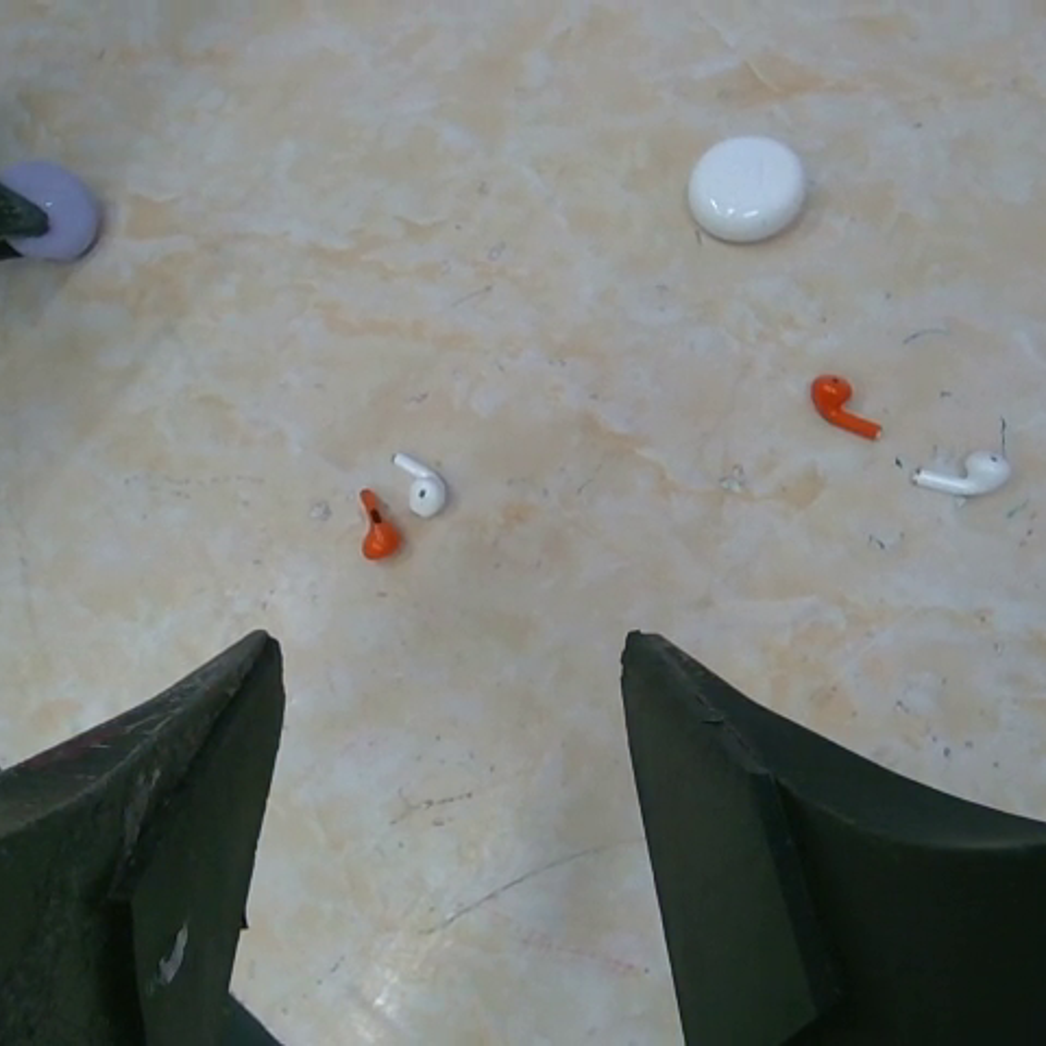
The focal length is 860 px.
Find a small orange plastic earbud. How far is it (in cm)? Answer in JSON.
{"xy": [831, 391], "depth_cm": 33.3}
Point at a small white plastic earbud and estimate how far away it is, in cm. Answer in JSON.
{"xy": [428, 489], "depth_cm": 34.8}
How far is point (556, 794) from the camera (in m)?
0.311
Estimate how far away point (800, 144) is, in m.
0.386
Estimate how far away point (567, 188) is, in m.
0.401
